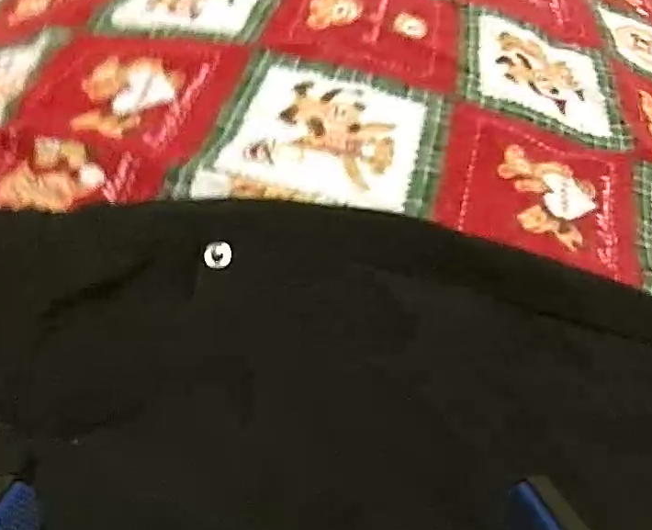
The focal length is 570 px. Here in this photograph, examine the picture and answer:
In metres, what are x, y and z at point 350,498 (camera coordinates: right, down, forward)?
(0.007, 0.059, 0.135)

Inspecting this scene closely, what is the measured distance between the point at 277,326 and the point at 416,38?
191 mm

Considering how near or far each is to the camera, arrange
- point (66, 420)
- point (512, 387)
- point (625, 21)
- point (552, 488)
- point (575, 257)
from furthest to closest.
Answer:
point (625, 21) → point (575, 257) → point (512, 387) → point (66, 420) → point (552, 488)

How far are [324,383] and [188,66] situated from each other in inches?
6.61

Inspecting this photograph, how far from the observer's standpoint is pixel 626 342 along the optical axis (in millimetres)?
180

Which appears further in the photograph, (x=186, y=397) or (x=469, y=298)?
(x=469, y=298)

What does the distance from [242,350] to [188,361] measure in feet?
0.05

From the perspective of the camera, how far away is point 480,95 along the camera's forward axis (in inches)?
10.13

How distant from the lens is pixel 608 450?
6.07 inches

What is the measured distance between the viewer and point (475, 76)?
26.6 centimetres

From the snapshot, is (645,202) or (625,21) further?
(625,21)

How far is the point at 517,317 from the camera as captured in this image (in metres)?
0.18

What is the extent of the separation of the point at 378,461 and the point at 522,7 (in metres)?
0.30

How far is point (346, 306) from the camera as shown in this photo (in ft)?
0.55

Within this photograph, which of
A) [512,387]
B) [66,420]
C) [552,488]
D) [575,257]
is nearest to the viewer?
[552,488]

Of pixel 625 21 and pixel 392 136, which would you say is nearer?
pixel 392 136

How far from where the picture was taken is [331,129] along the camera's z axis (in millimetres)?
230

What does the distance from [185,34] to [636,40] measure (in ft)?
0.98

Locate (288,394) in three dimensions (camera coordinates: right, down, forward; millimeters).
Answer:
(-10, 35, 148)

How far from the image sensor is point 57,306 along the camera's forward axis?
0.15 metres

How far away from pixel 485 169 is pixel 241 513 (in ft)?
0.55

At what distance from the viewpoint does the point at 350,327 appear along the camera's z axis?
16.3cm

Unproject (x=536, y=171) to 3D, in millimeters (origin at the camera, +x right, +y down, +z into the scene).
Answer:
(93, -42, 233)
